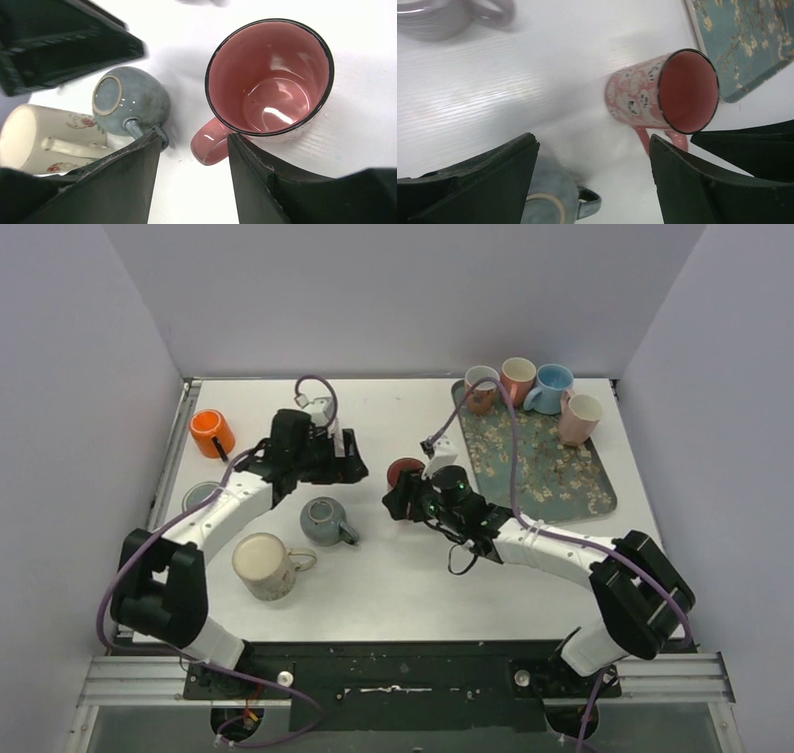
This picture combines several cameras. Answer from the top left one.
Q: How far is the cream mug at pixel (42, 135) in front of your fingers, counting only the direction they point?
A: roughly 2.5 inches
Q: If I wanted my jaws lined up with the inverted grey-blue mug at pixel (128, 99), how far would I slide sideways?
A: left: 3.1 inches
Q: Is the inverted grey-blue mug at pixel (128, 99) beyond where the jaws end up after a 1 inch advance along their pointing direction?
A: yes
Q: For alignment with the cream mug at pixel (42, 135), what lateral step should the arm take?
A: left: 8.0 inches
